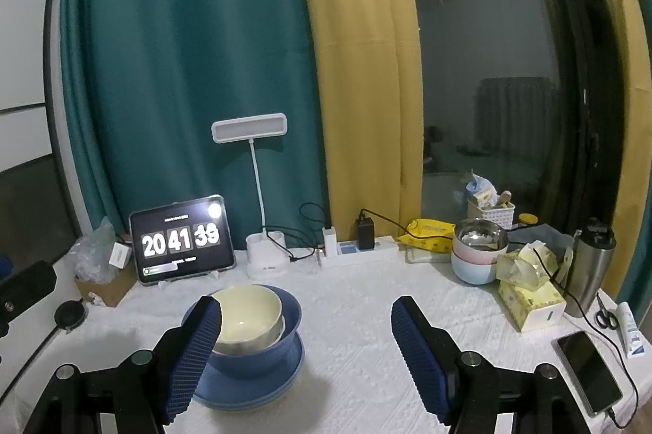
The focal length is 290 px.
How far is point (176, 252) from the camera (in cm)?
64.2
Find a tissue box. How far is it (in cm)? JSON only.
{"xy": [539, 308], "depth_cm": 33.7}
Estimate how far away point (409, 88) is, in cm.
53.8
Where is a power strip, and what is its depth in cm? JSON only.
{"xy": [387, 248], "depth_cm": 66.2}
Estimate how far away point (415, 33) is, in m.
0.484
